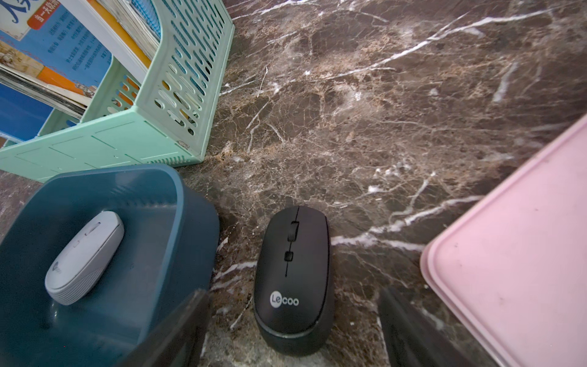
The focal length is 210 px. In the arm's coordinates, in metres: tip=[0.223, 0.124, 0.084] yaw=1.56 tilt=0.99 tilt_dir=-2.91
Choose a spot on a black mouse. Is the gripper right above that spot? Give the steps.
Black mouse: pixel (293, 279)
Spot straight below the gripper: (316, 301)
Offset right in the image: about -0.015 m
Offset up in the image: about 0.013 m
Image right, in the arm's axes = (cos(yaw), sin(yaw)) = (cos(1.56), sin(1.56)) = (0.011, 1.000)
Image up, in the arm's axes = (-sin(yaw), cos(yaw)) = (-1.000, 0.011)
Move = offset right * image right + offset up * image up = -0.015 * (0.011, 1.000) + 0.013 * (-1.000, 0.011) = (-0.013, -0.015) m
Target = tip + move = (0.223, 0.124) + (-0.013, -0.015) = (0.210, 0.109) m
Distance to move = sqrt((-0.013)^2 + (-0.015)^2) = 0.01985 m
Lined up (within 0.02 m)? 0.01985 < 0.02, so yes
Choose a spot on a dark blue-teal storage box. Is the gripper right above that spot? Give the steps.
Dark blue-teal storage box: pixel (177, 190)
Spot straight below the gripper: (316, 301)
Offset right in the image: about -0.096 m
Offset up in the image: about 0.070 m
Image right, in the arm's axes = (cos(yaw), sin(yaw)) = (cos(1.56), sin(1.56)) = (0.011, 1.000)
Image up, in the arm's axes = (-sin(yaw), cos(yaw)) = (-1.000, 0.011)
Move = offset right * image right + offset up * image up = -0.096 * (0.011, 1.000) + 0.070 * (-1.000, 0.011) = (-0.071, -0.095) m
Target = tip + move = (0.223, 0.124) + (-0.071, -0.095) = (0.152, 0.029) m
Distance to move = sqrt((-0.071)^2 + (-0.095)^2) = 0.119 m
Lined up (within 0.02 m)? 0.119 >= 0.02, so no
